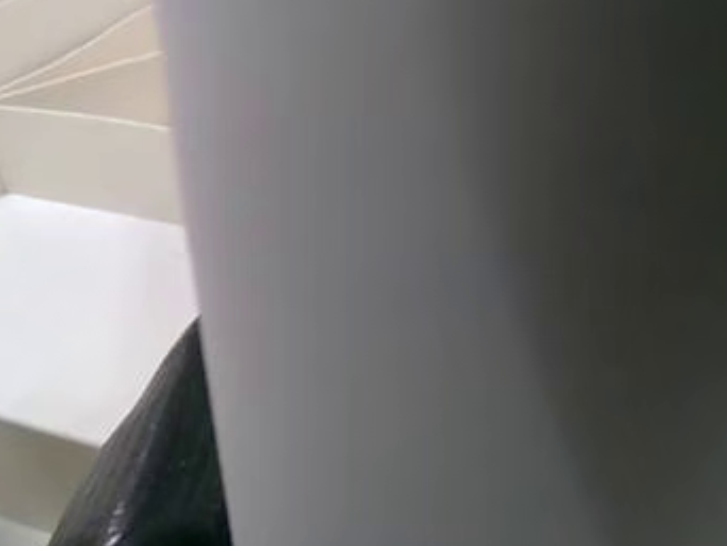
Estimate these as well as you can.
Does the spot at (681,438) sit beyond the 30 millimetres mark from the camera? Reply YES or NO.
YES
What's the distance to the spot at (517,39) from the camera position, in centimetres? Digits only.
4
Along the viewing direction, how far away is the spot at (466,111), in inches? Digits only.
2
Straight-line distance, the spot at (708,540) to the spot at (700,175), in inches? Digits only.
1
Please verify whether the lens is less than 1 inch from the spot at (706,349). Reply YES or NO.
NO
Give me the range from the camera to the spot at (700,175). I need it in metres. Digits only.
0.05
